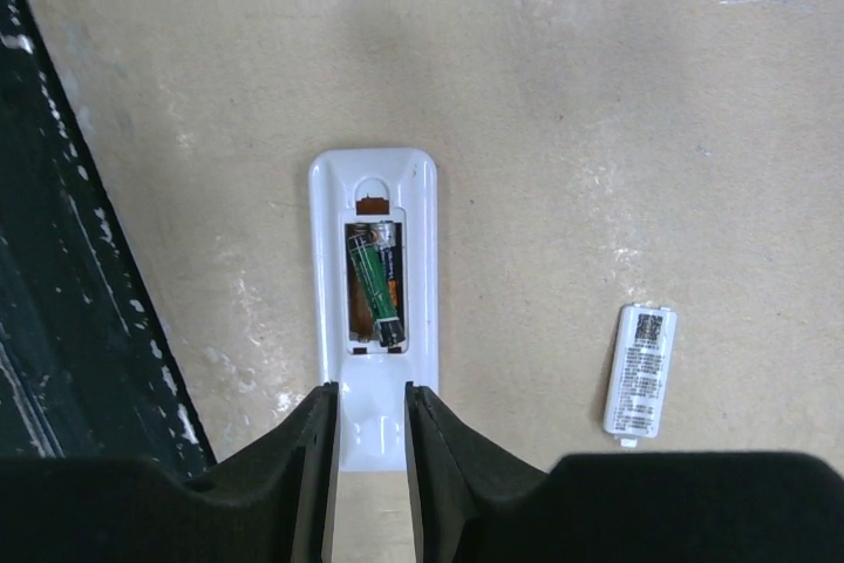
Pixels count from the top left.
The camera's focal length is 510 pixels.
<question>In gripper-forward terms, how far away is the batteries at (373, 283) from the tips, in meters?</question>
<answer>0.051m</answer>
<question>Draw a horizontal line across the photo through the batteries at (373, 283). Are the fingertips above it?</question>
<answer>no</answer>
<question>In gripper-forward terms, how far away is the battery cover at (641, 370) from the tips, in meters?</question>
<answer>0.041m</answer>
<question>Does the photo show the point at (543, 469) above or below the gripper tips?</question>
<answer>below</answer>
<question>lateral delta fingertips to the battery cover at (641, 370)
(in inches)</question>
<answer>4.5in to the right</answer>
